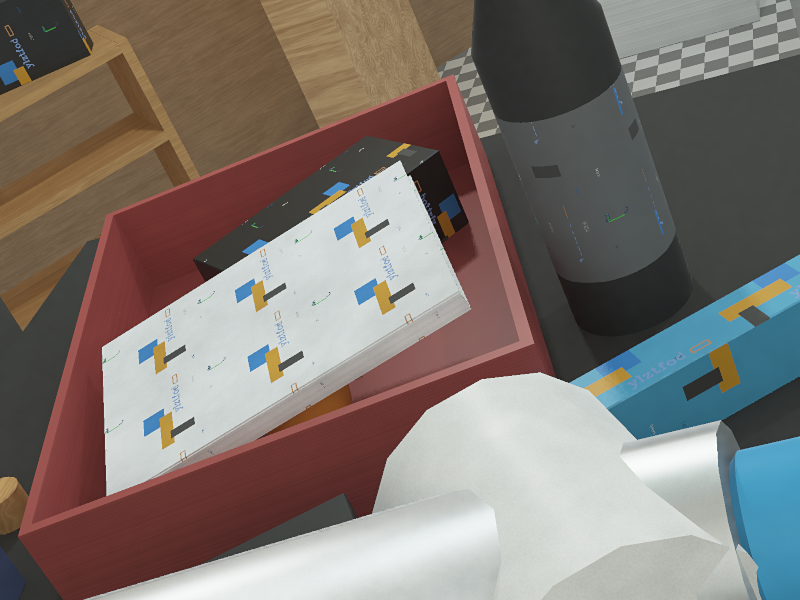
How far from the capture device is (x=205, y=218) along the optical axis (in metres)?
1.076

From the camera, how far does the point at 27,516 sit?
74.3 cm

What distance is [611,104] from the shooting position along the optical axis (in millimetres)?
731

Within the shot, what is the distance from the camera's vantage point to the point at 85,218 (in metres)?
3.520

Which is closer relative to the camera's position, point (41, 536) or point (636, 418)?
point (636, 418)

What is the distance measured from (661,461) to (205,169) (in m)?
3.265

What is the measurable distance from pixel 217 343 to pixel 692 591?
0.443 metres

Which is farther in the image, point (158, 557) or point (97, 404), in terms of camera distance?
point (97, 404)

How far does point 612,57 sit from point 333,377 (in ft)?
0.764

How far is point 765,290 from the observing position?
70.5 centimetres

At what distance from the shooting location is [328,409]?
0.788m

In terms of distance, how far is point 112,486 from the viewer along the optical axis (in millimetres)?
768

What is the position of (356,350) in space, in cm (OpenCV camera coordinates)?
(-2.4, 2.8, 73.8)

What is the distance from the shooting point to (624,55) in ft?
11.200

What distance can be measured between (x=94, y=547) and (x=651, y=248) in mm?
357

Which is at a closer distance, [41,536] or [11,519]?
[41,536]

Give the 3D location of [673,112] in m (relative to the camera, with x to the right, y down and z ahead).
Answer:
(0.207, -0.142, 1.011)
